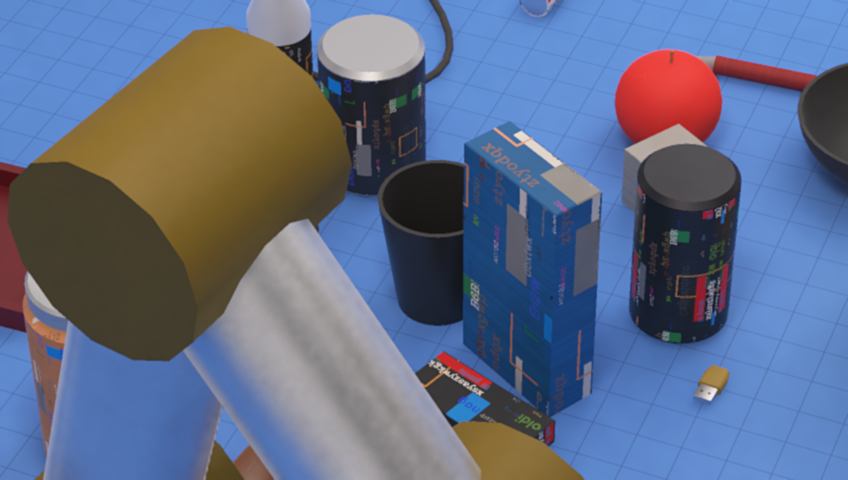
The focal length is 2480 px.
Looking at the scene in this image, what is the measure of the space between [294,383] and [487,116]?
70.3 cm

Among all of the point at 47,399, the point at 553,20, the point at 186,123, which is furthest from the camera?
the point at 553,20

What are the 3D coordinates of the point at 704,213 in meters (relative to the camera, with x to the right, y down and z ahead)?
(0.175, -0.017, 1.550)

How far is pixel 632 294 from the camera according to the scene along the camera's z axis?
1629mm

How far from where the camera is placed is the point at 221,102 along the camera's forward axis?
3.680 ft

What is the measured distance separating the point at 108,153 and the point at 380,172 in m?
0.64

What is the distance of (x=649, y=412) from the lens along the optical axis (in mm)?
1581

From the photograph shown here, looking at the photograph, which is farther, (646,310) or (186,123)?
(646,310)

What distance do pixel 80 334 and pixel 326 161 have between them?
155 millimetres

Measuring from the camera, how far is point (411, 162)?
173.3 centimetres

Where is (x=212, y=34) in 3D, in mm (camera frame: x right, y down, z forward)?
(-99, -96, 1161)

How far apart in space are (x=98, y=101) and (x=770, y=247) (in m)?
0.51

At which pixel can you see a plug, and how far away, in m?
(711, 384), 1.588 m

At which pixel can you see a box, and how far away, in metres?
(530,267), 1.515 metres

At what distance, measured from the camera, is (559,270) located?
1497 mm

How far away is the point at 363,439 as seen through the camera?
114.3 centimetres

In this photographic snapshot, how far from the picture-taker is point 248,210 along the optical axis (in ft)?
3.64

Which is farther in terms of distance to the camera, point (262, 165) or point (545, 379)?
point (545, 379)

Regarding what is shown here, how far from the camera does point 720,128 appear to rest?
1799 mm
